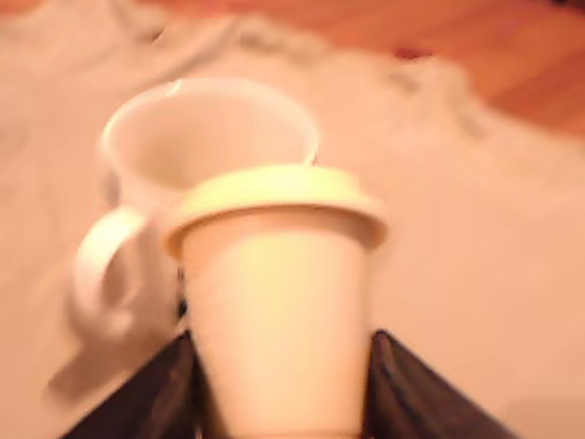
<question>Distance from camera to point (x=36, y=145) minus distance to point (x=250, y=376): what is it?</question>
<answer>32.0 cm</answer>
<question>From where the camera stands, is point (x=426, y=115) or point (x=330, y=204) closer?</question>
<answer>point (x=330, y=204)</answer>
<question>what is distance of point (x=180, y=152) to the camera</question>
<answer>35.3 cm</answer>
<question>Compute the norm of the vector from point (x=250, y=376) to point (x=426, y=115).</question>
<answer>37.8 cm</answer>
